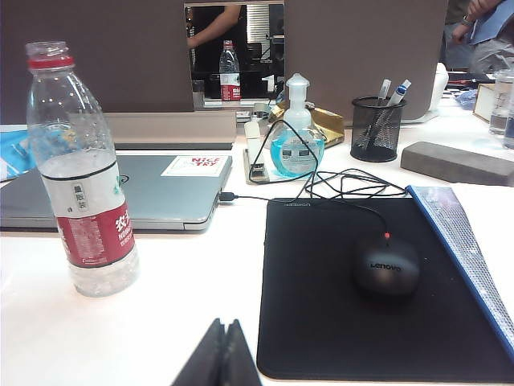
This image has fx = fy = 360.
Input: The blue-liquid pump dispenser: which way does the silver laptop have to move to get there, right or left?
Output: right
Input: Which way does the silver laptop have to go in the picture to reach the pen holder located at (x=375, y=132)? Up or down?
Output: up
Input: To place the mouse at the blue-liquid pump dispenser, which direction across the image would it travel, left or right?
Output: left
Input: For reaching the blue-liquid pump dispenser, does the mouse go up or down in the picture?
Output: up
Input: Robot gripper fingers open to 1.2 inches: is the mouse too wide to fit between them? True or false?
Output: true
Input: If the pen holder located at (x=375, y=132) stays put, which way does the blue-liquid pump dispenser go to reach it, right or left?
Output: right
